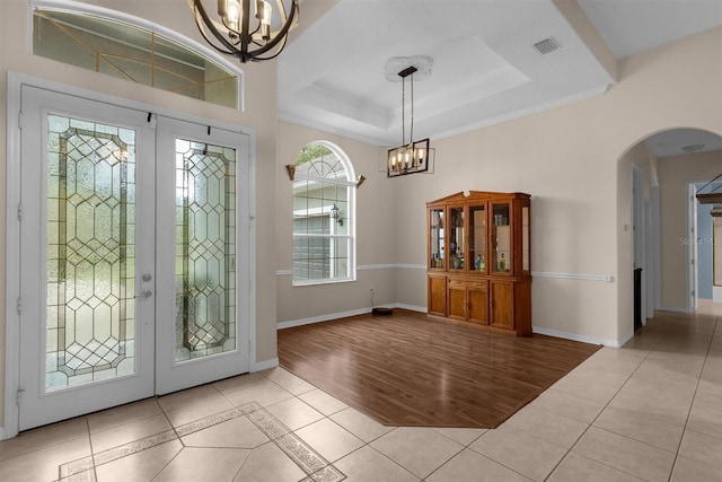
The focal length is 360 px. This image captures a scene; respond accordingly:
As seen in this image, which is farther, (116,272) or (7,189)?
(116,272)

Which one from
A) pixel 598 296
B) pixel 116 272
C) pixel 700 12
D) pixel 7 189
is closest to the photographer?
pixel 7 189

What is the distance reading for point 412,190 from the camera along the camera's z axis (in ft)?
22.9

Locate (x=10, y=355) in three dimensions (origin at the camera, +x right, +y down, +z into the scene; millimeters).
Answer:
(-2409, 784, 2467)

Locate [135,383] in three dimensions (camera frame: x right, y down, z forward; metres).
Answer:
(-1.87, 1.18, 2.98)

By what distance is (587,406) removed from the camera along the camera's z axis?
2898mm

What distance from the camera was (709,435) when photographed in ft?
8.13

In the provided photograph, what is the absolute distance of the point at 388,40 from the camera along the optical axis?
354 centimetres

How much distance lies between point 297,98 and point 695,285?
8.16 meters

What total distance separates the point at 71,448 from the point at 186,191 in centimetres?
205

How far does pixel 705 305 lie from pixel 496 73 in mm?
6996

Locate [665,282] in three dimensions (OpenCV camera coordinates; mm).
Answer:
(5923, 813, 6988)

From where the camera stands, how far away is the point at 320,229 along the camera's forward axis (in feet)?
20.3

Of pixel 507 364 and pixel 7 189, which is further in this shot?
pixel 507 364

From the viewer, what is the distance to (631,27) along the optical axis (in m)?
3.79

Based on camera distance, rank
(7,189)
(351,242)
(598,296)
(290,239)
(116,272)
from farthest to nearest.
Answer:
(351,242), (290,239), (598,296), (116,272), (7,189)

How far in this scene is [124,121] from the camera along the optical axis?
9.65 feet

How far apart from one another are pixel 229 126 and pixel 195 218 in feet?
3.11

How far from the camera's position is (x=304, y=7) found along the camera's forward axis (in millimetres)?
3457

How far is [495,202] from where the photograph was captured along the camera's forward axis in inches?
209

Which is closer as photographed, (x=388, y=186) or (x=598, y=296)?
(x=598, y=296)

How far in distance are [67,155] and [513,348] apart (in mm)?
4929

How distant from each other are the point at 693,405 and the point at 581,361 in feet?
3.59
